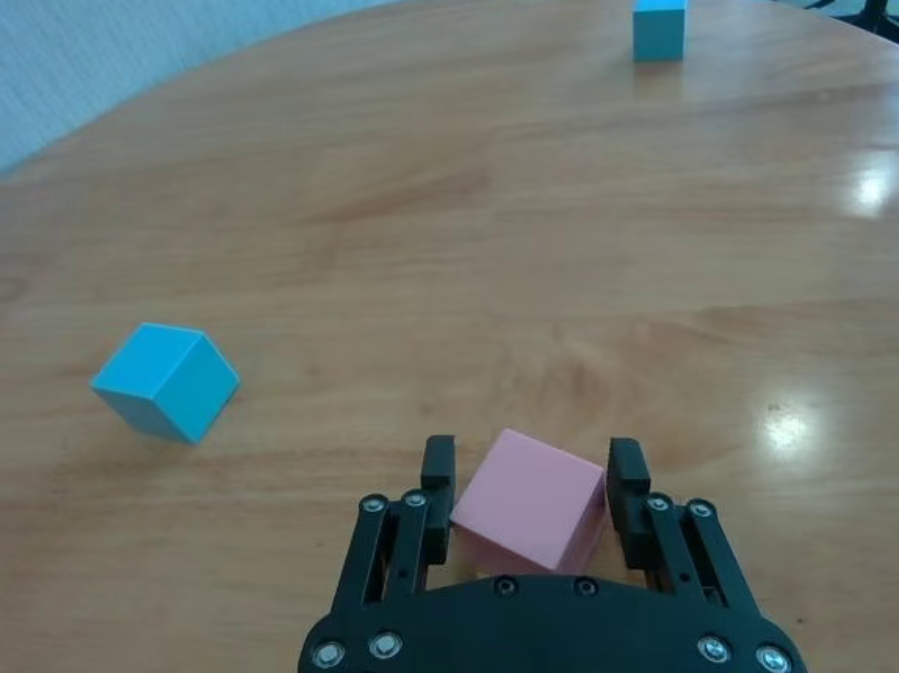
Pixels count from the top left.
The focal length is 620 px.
> Across, is the blue block @ column 168, row 382 bigger than 3 in?
a) Yes
b) No
b
> How far back from the lens is the blue block @ column 168, row 382?
a) 3.8 in
b) 17.9 in
c) 8.3 in
c
